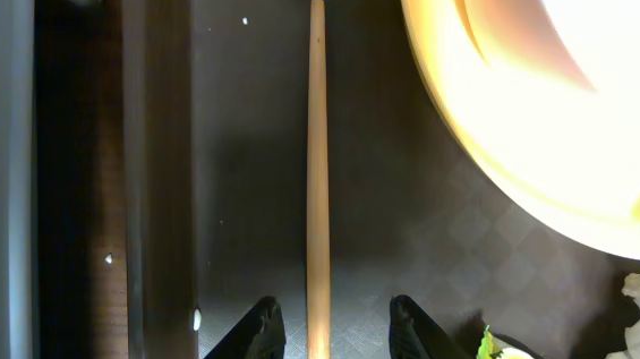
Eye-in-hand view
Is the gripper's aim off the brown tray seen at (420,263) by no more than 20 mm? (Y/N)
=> N
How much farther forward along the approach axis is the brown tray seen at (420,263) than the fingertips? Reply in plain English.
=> I'd say 29 mm.
